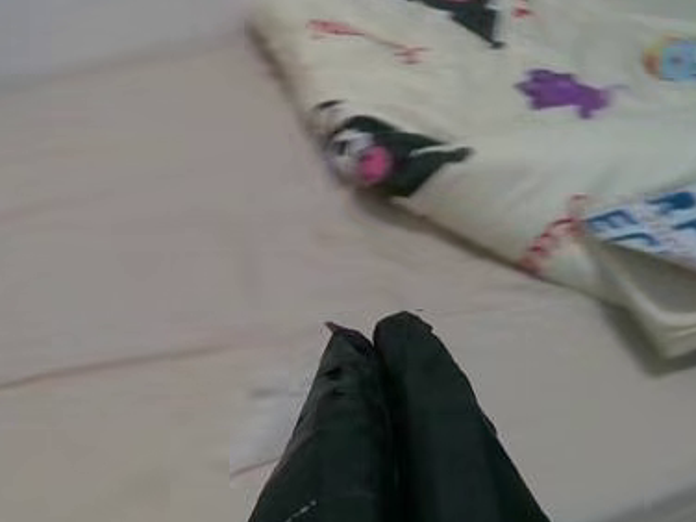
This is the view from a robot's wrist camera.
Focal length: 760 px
What's the camera's distance to point (497, 102)?
Approximately 87.8 centimeters.
I'm checking: point (350, 472) further than 5 centimeters from the camera?
Yes.
Taking point (422, 163) as the reference, how far behind it is point (293, 56) in depth?
Approximately 21.4 centimeters.
